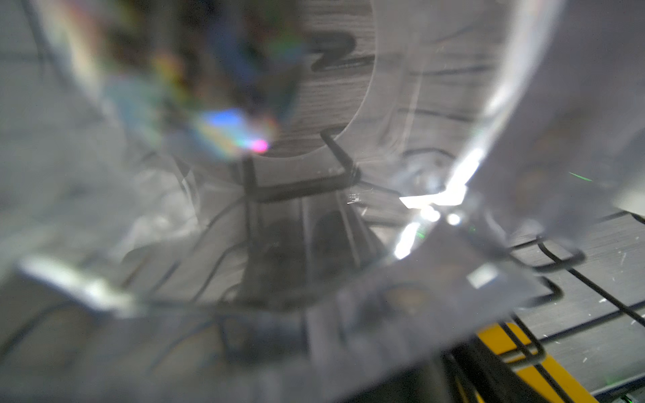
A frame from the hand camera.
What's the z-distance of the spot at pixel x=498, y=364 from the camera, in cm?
about 6.5 cm
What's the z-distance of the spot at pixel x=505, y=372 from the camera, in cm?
about 6.2 cm
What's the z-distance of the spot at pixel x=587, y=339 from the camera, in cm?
about 29.5 cm
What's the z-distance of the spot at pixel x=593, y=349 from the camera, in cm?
about 30.9 cm
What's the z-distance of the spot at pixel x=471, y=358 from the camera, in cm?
about 6.9 cm
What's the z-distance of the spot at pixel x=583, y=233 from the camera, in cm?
about 20.4 cm
